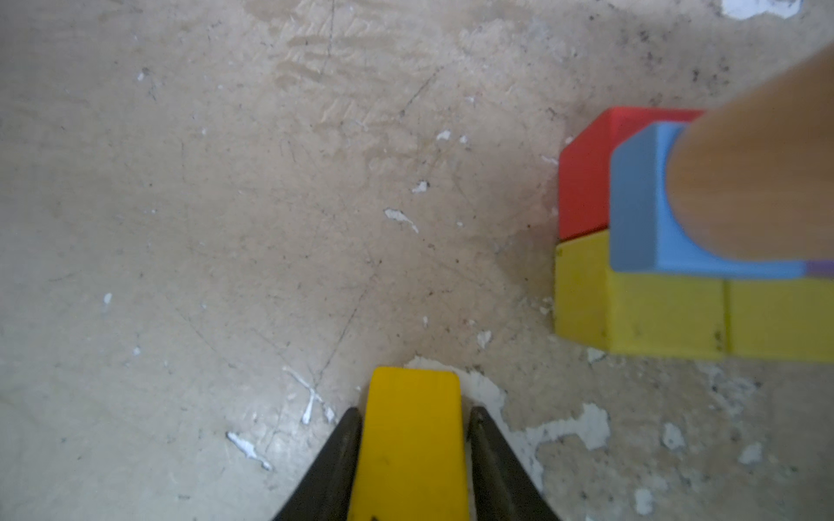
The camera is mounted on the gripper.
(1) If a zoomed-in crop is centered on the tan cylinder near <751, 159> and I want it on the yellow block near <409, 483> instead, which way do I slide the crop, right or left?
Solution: Left.
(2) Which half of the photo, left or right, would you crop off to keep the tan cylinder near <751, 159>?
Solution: Left.
